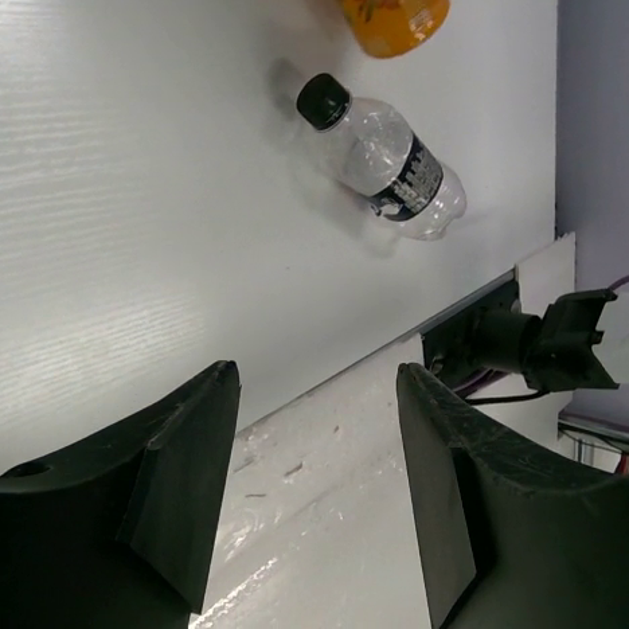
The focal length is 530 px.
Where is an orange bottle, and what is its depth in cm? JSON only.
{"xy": [394, 18], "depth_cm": 31.0}
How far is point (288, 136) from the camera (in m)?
0.341
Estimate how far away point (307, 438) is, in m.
0.395
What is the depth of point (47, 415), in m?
0.254
